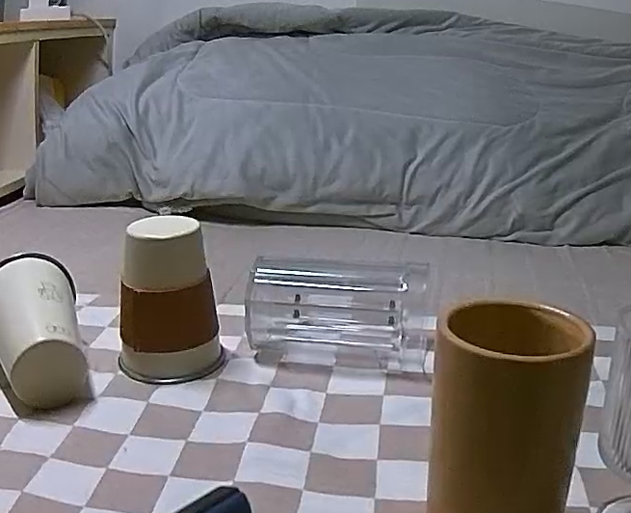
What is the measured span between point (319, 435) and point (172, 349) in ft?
0.43

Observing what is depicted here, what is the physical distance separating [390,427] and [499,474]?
15.7 cm

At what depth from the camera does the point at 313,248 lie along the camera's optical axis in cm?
107.9

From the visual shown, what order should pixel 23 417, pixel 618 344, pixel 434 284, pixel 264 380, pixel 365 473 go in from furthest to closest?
pixel 434 284, pixel 264 380, pixel 23 417, pixel 365 473, pixel 618 344

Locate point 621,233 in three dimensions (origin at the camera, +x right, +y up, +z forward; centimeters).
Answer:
(50.0, 4.2, 110.7)

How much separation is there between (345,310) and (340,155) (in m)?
0.67

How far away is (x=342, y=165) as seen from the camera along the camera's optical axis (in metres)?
1.16

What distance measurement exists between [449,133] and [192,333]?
2.531 feet

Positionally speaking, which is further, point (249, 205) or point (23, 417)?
point (249, 205)

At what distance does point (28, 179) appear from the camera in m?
1.21

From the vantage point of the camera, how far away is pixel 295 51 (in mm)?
1342

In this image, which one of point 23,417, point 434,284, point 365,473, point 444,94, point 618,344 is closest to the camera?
point 618,344

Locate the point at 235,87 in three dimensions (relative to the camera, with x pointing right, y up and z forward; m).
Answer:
(-0.148, 0.295, 1.243)

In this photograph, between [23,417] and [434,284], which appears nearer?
[23,417]

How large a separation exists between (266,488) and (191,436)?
0.08 meters

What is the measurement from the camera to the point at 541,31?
1.39 m

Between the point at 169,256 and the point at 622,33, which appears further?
the point at 622,33

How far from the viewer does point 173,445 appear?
43.0 cm

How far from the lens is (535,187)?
3.730ft

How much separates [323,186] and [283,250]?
16.0cm

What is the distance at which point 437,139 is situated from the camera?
116.7 cm

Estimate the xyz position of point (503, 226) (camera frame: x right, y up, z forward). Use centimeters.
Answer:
(30.2, 5.1, 113.5)

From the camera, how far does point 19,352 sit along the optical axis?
1.471 ft
